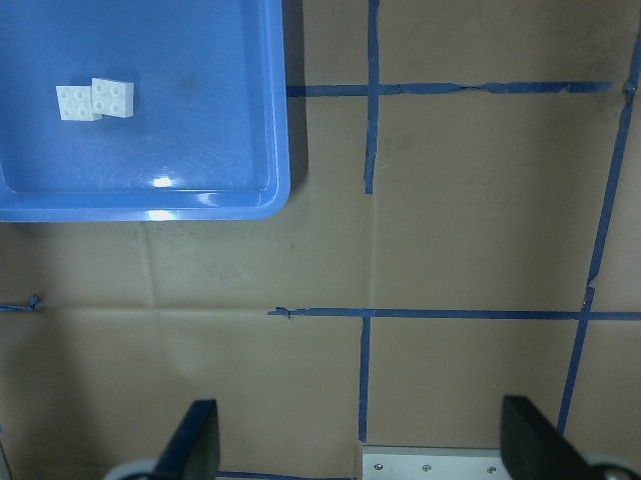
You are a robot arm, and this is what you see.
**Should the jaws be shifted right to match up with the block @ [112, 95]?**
No.

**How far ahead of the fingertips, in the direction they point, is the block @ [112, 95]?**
29.9 centimeters.

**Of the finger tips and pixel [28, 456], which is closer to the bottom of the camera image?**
Pixel [28, 456].

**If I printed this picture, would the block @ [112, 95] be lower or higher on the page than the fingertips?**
Higher.

